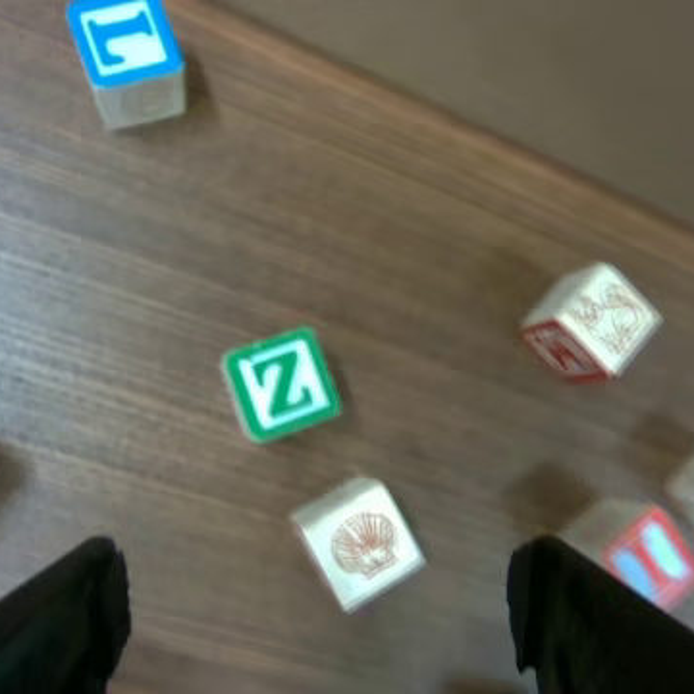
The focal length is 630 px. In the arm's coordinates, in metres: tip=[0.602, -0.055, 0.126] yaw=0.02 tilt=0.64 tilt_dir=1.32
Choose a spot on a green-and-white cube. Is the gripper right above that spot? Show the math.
Green-and-white cube: pixel (278, 376)
Where the gripper would land: (251, 498)
Gap right in the image ≈ 0.005 m
Gap up in the image ≈ 0.040 m
Image right, in the arm's axes = (cos(yaw), sin(yaw)) = (cos(0.02), sin(0.02)) = (1.000, 0.020)
Image up, in the arm's axes = (-sin(yaw), cos(yaw)) = (-0.020, 1.000)
Move = gap right × image right + gap up × image up = 0.005 × (1.000, 0.020) + 0.040 × (-0.020, 1.000) = (0.004, 0.040) m
New position = tip + move = (0.602, -0.055) + (0.004, 0.040) = (0.606, -0.015) m
Distance to move = √(0.004² + 0.040²) = 0.040 m
Lined up (within 0.02 m)? 0.040 ≥ 0.02, so no
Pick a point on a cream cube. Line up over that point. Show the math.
Cream cube: pixel (355, 533)
Where the gripper would land: (251, 498)
Gap right in the image ≈ 0.030 m
Gap up in the image ≈ -0.009 m
Image right, in the arm's axes = (cos(yaw), sin(yaw)) = (cos(0.02), sin(0.02)) = (1.000, 0.020)
Image up, in the arm's axes = (-sin(yaw), cos(yaw)) = (-0.020, 1.000)
Move = gap right × image right + gap up × image up = 0.030 × (1.000, 0.020) + (-0.009) × (-0.020, 1.000) = (0.030, -0.008) m
New position = tip + move = (0.602, -0.055) + (0.030, -0.008) = (0.632, -0.063) m
Distance to move = √(0.030² + (-0.008)²) = 0.031 m
Lined up already (within 0.02 m)? 0.031 ≥ 0.02, so no
